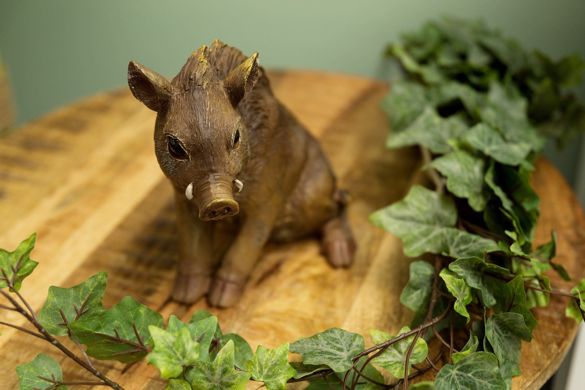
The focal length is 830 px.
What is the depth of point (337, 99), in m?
0.70
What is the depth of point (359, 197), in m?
0.59
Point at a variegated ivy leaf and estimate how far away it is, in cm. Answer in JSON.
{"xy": [429, 226], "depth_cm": 47.5}
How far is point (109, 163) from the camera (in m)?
0.60
